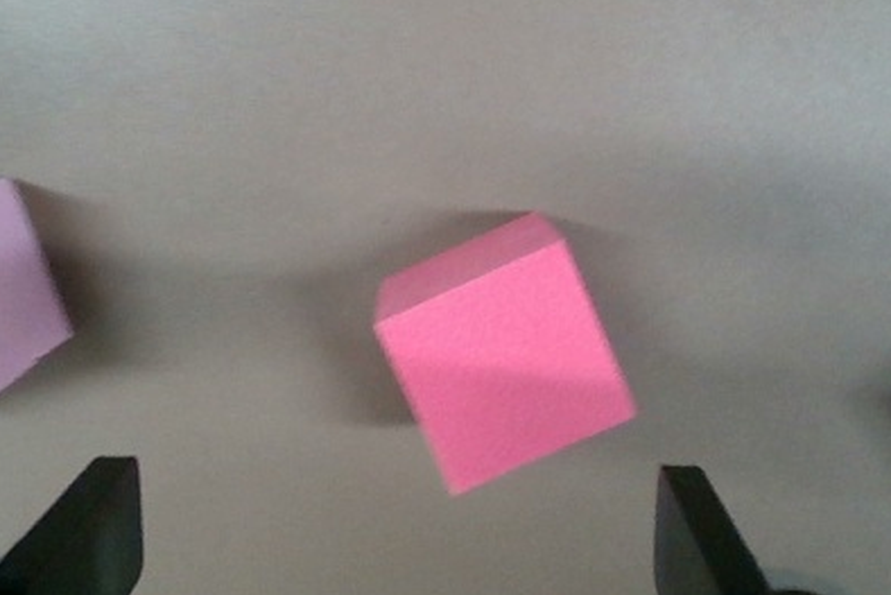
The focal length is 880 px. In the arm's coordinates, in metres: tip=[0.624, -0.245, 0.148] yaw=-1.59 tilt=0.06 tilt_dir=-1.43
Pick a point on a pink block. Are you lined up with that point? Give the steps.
Pink block: pixel (489, 335)
Where the gripper would land: (400, 363)
Error right in the image ≈ 0.027 m
Error up in the image ≈ 0.008 m
Image right, in the arm's axes = (cos(yaw), sin(yaw)) = (cos(-1.59), sin(-1.59)) = (-0.019, -1.000)
Image up, in the arm's axes = (-sin(yaw), cos(yaw)) = (1.000, -0.019)
Move = error right × image right + error up × image up = 0.027 × (-0.019, -1.000) + 0.008 × (1.000, -0.019) = (0.007, -0.027) m
New position = tip + move = (0.624, -0.245) + (0.007, -0.027) = (0.631, -0.272) m
Distance to move = √(0.007² + (-0.027)²) = 0.028 m
Lined up (within 0.02 m)? 0.028 ≥ 0.02, so no
